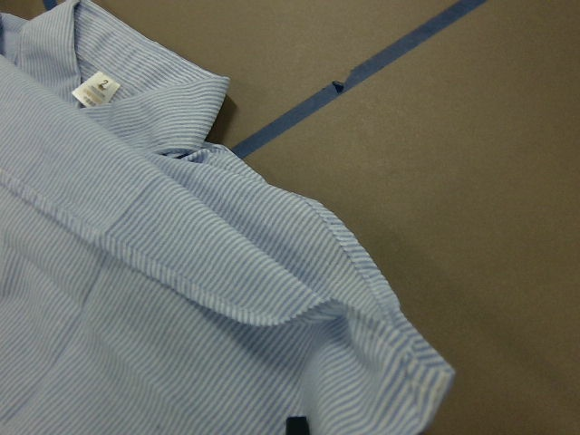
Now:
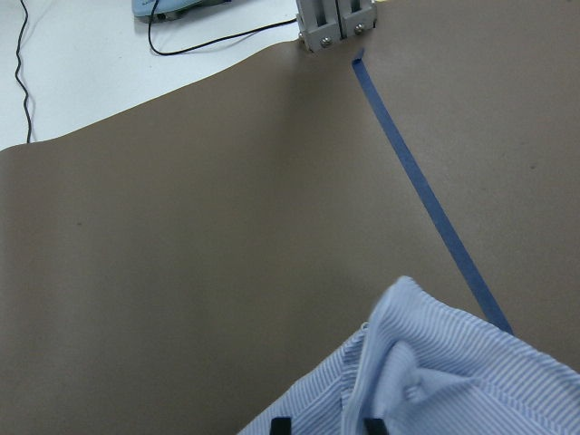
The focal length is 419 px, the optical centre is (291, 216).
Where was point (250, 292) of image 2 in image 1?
out of view
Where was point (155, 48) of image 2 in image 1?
out of view
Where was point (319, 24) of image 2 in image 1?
out of view
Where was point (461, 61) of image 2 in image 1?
out of view
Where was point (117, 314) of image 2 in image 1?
out of view
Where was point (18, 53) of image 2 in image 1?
out of view
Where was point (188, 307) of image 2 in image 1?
out of view
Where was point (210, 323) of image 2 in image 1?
out of view
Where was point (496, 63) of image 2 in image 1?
out of view
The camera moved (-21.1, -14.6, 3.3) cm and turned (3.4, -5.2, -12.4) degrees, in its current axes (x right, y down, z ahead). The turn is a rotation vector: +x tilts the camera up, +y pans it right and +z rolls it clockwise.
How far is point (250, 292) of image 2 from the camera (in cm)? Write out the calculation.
Same point in image 1: out of view, so can't triangulate
Estimated depth ≈ 29.9 cm
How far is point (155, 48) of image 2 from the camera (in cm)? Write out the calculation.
Same point in image 1: out of view, so can't triangulate
Estimated depth ≈ 63.9 cm
